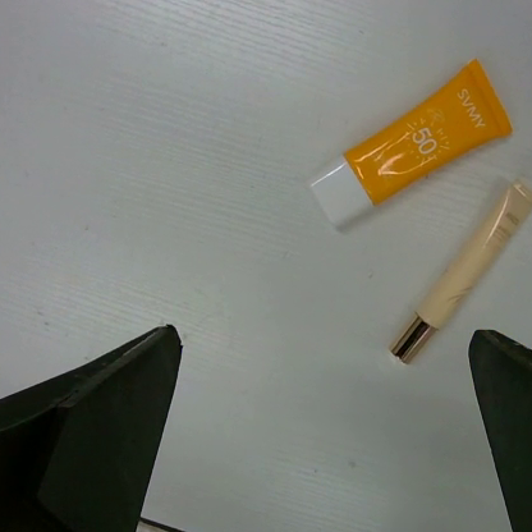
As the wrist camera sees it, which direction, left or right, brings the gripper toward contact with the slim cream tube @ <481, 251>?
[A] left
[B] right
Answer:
[B]
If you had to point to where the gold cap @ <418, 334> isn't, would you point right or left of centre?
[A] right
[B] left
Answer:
[B]
